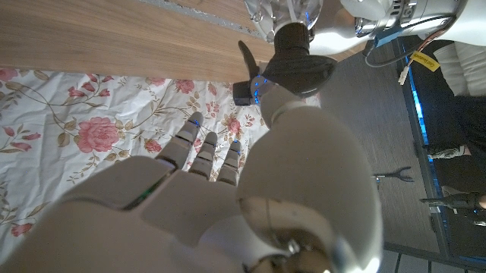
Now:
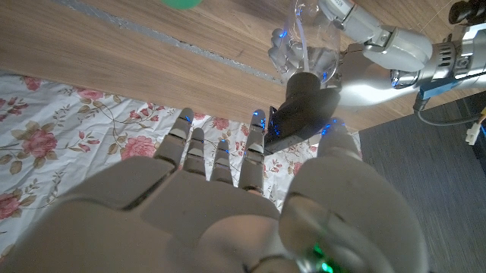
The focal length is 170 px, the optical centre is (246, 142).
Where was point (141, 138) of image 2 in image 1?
[96, 120]
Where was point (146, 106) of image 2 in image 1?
[88, 79]
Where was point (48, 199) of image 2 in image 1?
[1, 215]
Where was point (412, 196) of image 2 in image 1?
[355, 121]
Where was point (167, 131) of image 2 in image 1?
[126, 106]
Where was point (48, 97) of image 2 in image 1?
out of view
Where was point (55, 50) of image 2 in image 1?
out of view
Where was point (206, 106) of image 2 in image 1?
[165, 68]
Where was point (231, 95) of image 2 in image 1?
[193, 52]
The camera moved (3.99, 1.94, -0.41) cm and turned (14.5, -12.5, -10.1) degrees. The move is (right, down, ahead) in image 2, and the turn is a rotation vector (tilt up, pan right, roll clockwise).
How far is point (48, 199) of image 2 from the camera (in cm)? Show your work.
In image 1: (1, 215)
Lens distortion: small, but non-square pixels can throw off triangulation
Estimated depth ≈ 36.9 cm
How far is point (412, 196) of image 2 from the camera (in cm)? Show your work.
In image 1: (355, 121)
Lens distortion: small
Without the rotation = (355, 121) rotated by (-14.5, 12.5, 10.1) degrees = (418, 192)
Disparity in x = 418 - 412 = 6 px, too small to triangulate
Estimated depth ≈ 143.6 cm
